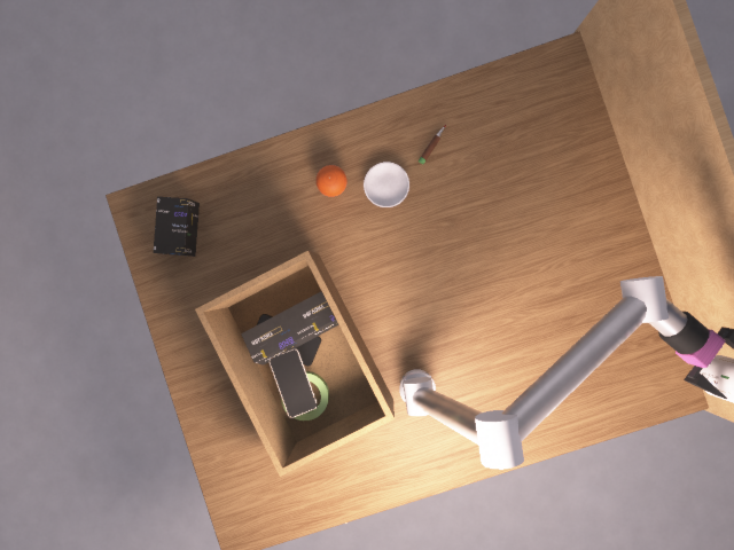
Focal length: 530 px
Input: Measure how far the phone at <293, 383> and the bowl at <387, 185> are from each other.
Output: roughly 0.499 meters
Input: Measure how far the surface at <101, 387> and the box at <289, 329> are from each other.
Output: roughly 1.351 meters
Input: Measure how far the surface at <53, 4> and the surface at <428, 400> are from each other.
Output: roughly 2.217 meters
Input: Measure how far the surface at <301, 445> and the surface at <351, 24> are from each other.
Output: roughly 1.637 meters
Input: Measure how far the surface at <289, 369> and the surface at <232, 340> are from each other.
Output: roughly 0.140 meters
